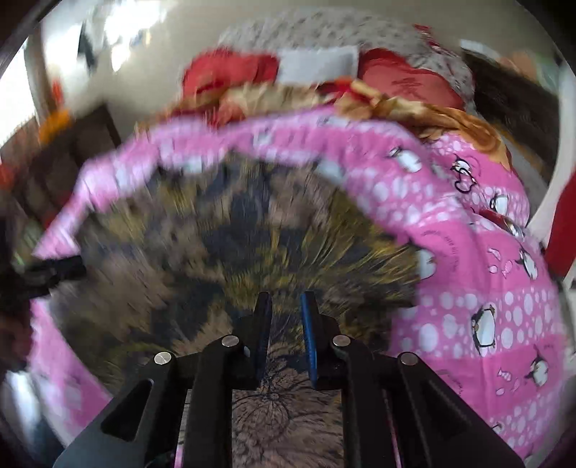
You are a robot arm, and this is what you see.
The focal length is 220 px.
* **the bed at [468, 234] depth estimate:** 176 millimetres
* **closer: pixel [475, 211] or pixel [231, 268]:** pixel [231, 268]
* **closer to camera (pixel [252, 231] vs pixel [181, 114]):** pixel [252, 231]
* **pixel [212, 83] observed depth:** 359 millimetres
* **camera depth of pixel [405, 139]:** 257 millimetres
* **pixel [344, 377] distance from lens:** 65 millimetres
* **Euclidean the bed at [468, 234]–pixel [181, 114]:** 519 millimetres
